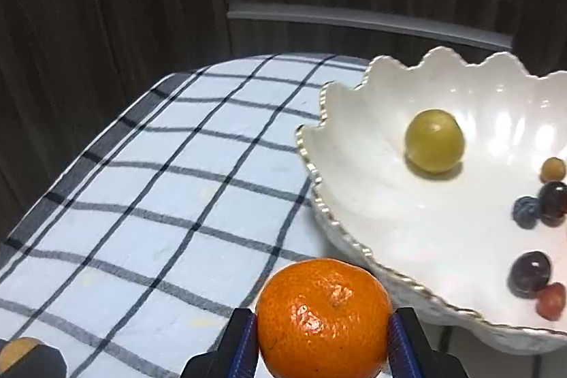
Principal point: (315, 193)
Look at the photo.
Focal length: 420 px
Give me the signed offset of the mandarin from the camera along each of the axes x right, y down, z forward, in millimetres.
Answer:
(0, 32, 110)
